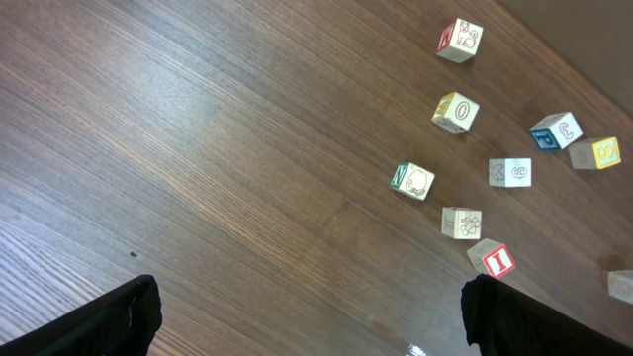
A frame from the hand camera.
Distance from the fingertips to the wooden cube near (462,34): 13 in.
In the left-right direction, the pale block near (508,169) is displaced from the claw by 8 in right.
